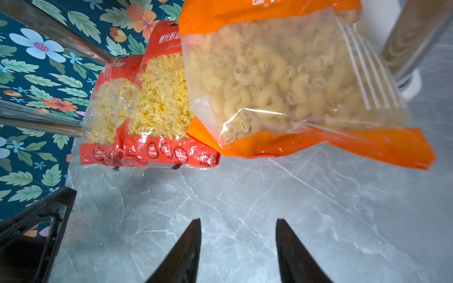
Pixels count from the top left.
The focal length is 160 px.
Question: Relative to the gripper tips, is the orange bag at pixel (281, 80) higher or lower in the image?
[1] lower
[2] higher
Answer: [2] higher

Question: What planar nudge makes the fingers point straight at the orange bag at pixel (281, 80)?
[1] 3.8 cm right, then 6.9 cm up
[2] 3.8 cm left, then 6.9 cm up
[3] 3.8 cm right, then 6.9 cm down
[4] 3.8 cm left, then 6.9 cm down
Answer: [1] 3.8 cm right, then 6.9 cm up

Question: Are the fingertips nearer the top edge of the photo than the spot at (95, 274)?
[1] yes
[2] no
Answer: [1] yes

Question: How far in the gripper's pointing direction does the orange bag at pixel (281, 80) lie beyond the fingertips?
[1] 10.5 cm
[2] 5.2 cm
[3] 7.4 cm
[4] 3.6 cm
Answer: [3] 7.4 cm

